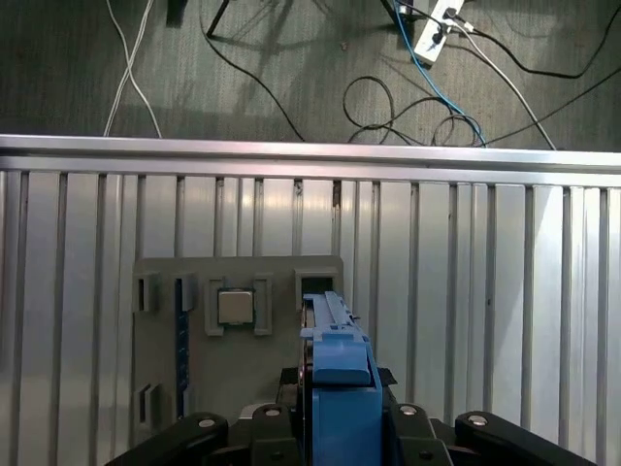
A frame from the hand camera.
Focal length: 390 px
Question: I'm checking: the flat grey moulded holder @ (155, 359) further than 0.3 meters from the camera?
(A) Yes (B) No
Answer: A

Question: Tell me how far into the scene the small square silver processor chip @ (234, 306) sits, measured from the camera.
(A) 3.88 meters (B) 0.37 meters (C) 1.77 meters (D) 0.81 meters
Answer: B

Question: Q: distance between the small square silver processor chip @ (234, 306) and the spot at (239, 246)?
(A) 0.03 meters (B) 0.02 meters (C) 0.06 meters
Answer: C

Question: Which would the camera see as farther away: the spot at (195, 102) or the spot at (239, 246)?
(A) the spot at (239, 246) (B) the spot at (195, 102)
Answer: B

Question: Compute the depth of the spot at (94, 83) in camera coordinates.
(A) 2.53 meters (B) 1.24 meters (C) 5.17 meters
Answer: B

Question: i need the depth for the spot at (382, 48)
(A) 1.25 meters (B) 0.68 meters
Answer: A

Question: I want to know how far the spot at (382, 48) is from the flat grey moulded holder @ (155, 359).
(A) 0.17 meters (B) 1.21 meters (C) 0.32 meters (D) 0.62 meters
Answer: B

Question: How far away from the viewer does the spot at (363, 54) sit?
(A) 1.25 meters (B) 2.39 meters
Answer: A

